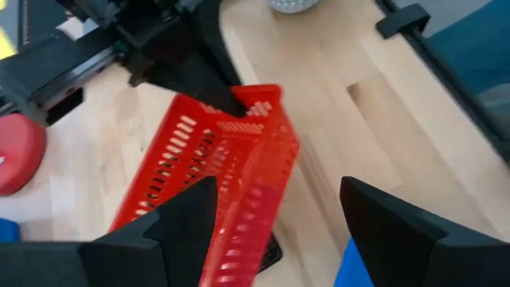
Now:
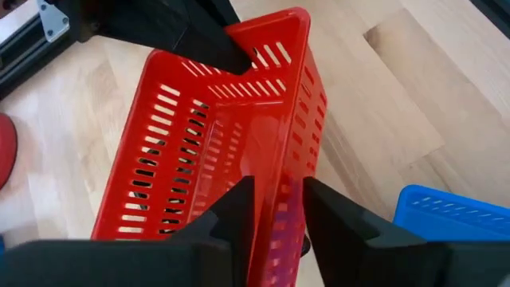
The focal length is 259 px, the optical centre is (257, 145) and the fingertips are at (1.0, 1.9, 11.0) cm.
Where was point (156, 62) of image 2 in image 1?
[181, 100]
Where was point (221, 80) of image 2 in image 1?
[226, 119]
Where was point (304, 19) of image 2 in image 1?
[279, 90]
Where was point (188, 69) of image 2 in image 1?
[203, 108]
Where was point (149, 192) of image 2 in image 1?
[162, 198]
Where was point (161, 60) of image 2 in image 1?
[184, 100]
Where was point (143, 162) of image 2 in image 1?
[158, 172]
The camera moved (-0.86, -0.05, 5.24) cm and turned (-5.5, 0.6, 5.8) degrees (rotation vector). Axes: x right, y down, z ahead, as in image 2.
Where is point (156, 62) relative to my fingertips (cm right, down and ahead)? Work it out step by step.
Match in image 1: (181, 100)
Lens distortion: small
Corrected for the turn = (181, 100) rotated by (5.5, -0.6, -5.8) degrees = (171, 82)
Disparity in y = 82 - 62 = 20 px
Pixels from centre = 82 - 145 = -63 px
Depth = (focal length · move down - pixels from centre · move ahead) / disparity = (259 · (-0.05) - (-63) · 5.24) / 20 = (-12.95 - (-330.12)) / 20 = 317.17 / 20 = 15.9 cm
Right of the camera = (x - centre x) · depth / focal length = (156 - 257) · 15.9 / 259 = -6.2 cm
Down from the camera = (y - centre y) · depth / focal length = (62 - 145) · 15.9 / 259 = -5.1 cm
From the fingertips = (right, down, depth) - fingertips = (-6.2, -5.1, 15.9) - (1.0, 1.9, 11.0) = (-7.2, -7.0, 4.9) cm
Between the fingers? no
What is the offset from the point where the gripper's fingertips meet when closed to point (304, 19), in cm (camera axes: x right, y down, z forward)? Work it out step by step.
Match in image 1: (279, 90)
Lens distortion: small
Corrected for the turn = (279, 90) rotated by (5.5, -0.6, -5.8) degrees = (270, 62)
Disparity in y = 62 - 19 = 43 px
Pixels from centre = 62 - 145 = -83 px
Depth = (focal length · move down - pixels from centre · move ahead) / disparity = (259 · (-0.05) - (-83) · 5.24) / 43 = (-12.95 - (-434.92)) / 43 = 421.97 / 43 = 9.8 cm
Right of the camera = (x - centre x) · depth / focal length = (304 - 257) · 9.8 / 259 = 1.8 cm
Down from the camera = (y - centre y) · depth / focal length = (19 - 145) · 9.8 / 259 = -4.8 cm
From the fingertips = (right, down, depth) - fingertips = (1.8, -4.8, 9.8) - (1.0, 1.9, 11.0) = (0.8, -6.7, -1.2) cm
Between the fingers? no
